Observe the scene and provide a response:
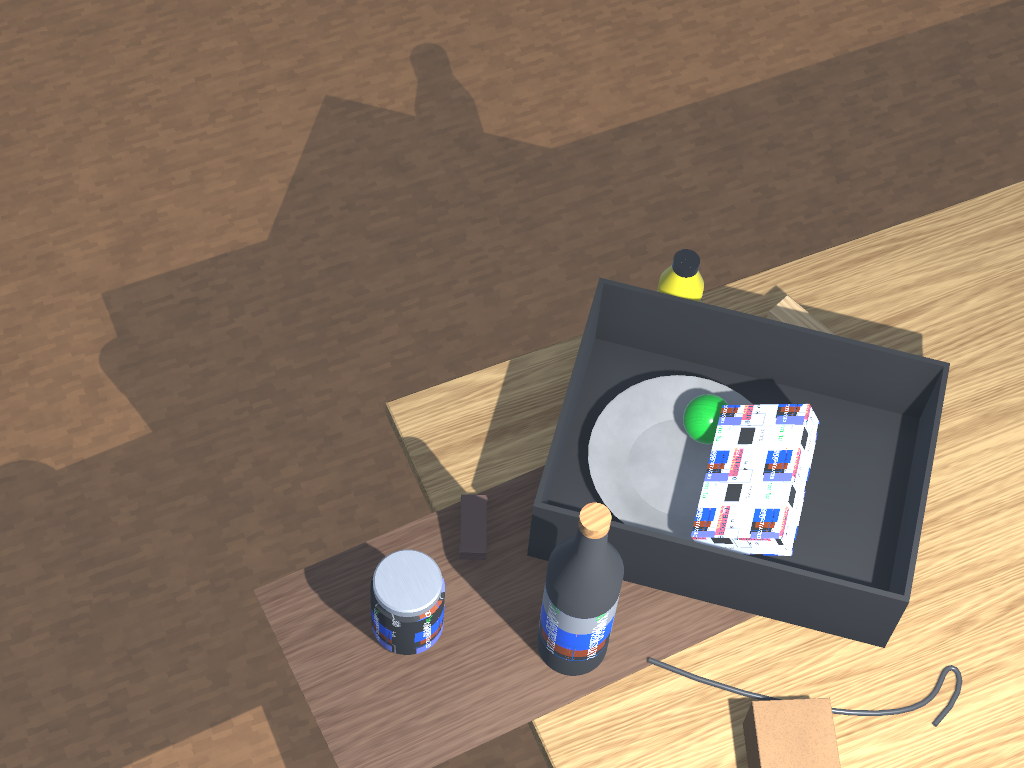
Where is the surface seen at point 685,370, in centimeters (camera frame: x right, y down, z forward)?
(20.3, -1.6, 225.1)

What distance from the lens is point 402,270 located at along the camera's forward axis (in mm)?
3275

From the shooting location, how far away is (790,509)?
80.27 inches

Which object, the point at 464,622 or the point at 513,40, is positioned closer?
the point at 464,622

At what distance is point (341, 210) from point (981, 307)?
134.4cm

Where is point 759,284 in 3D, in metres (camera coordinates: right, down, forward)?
(0.298, -0.120, 2.322)

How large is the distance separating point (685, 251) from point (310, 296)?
1.21 m

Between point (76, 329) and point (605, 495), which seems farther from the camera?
point (76, 329)

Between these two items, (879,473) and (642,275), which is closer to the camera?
(879,473)

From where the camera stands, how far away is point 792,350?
2.18m

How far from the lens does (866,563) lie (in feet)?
7.00

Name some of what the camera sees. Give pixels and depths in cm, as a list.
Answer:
- bottle [580, 596]: 188.8 cm

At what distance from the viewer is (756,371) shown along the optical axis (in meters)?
2.24

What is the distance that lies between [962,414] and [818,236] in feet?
3.76

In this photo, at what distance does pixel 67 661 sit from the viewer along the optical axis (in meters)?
2.89

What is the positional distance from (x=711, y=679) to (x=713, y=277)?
134.0cm

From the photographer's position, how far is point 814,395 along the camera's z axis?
7.354 feet

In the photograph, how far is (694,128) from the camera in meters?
3.46
